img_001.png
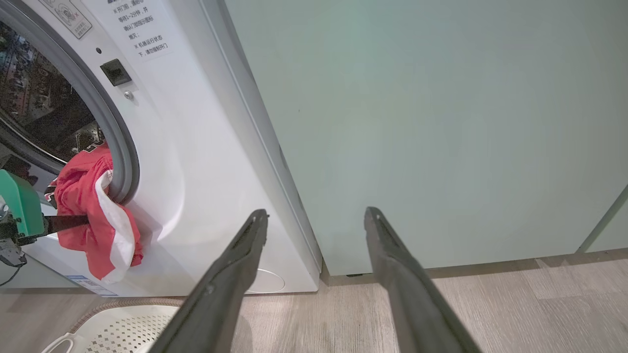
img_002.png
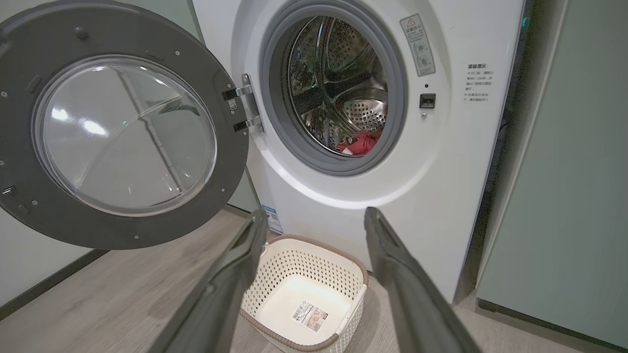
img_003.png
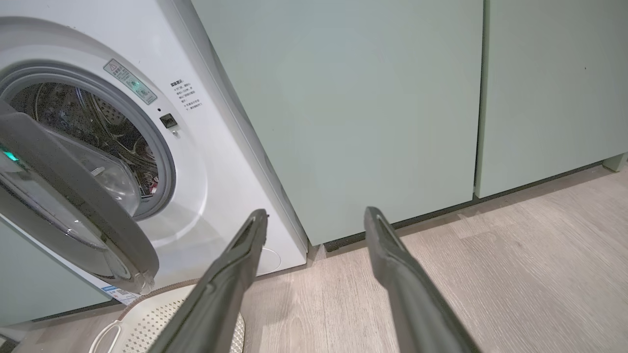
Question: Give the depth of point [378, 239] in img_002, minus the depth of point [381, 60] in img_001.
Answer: -11.4 cm.

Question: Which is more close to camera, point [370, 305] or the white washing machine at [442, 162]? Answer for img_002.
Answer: The white washing machine at [442, 162].

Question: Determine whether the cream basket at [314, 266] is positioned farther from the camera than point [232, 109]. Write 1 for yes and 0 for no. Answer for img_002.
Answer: 1

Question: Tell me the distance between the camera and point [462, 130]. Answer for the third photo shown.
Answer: 47.4 cm.

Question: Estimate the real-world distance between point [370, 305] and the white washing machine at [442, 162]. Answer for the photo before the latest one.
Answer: 41.4 cm.

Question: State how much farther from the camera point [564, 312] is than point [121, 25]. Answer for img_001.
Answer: 19.8 cm.

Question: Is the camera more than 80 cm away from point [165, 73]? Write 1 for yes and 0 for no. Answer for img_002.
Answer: 0

